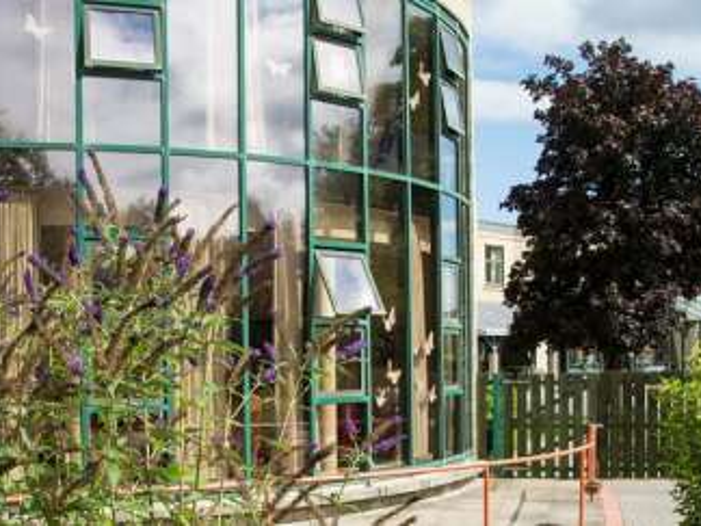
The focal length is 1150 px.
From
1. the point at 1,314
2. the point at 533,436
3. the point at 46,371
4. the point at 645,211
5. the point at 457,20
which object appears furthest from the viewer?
the point at 645,211

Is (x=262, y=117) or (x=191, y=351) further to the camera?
(x=262, y=117)

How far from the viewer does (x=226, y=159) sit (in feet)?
34.2

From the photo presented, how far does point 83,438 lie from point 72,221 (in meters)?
6.87

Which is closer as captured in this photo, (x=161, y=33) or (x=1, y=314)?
(x=1, y=314)

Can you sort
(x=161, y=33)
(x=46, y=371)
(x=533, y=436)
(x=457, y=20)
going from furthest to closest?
1. (x=533, y=436)
2. (x=457, y=20)
3. (x=161, y=33)
4. (x=46, y=371)

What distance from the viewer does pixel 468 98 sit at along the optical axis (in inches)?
545

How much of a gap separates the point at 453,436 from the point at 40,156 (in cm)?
566

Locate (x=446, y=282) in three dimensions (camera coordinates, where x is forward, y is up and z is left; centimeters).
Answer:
(1282, -22, -107)

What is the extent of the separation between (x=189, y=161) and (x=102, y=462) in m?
7.63

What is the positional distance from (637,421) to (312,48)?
811cm

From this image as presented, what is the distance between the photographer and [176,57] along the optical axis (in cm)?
1026

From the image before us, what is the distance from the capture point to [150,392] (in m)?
3.04

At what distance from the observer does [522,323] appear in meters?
27.1

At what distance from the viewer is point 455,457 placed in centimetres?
1266

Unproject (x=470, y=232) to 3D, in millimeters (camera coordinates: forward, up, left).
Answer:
(13979, 368, -1459)

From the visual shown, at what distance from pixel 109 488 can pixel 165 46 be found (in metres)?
7.69

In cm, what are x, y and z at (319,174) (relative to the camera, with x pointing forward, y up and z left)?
(1102, 85, 30)

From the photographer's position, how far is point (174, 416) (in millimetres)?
3149

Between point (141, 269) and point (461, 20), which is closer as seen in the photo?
point (141, 269)

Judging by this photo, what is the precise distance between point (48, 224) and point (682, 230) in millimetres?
18485

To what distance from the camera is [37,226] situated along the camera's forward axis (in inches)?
389

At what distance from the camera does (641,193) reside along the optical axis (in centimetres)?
2592
